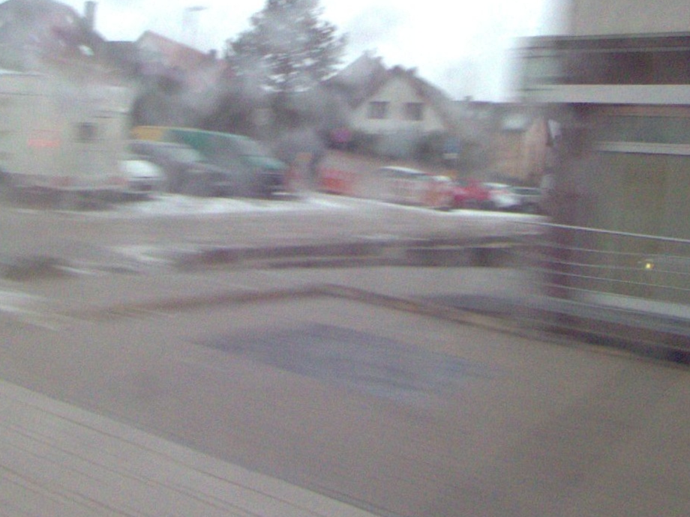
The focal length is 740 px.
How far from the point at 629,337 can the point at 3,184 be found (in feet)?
44.2

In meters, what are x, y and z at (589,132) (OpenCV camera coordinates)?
(3.16, -1.59, 9.85)

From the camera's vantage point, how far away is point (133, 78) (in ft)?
182

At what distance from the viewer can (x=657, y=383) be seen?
7.31 meters

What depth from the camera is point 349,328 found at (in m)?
7.89

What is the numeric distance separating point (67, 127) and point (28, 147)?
1.06 metres

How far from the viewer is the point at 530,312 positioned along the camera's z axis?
9043 millimetres

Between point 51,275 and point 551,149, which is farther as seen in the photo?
point 551,149

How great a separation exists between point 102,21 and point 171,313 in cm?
333

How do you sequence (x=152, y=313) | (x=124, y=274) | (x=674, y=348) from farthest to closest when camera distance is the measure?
(x=124, y=274) > (x=674, y=348) > (x=152, y=313)

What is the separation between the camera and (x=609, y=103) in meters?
9.58

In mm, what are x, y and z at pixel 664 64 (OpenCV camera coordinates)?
(3915, -2318, 9348)

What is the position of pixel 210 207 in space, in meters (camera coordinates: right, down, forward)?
(-3.51, -1.27, 18.91)

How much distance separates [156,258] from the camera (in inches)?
412

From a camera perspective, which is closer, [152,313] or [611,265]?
[152,313]

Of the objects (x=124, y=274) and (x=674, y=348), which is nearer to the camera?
(x=674, y=348)

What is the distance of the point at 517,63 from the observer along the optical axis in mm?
14420

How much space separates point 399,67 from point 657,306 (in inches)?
1748

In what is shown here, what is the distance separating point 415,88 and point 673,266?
43.5 meters

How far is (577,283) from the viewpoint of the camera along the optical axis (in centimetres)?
994

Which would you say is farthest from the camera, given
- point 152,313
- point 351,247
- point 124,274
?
point 351,247

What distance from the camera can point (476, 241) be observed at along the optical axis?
18.3 m

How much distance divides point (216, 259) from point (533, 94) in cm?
703
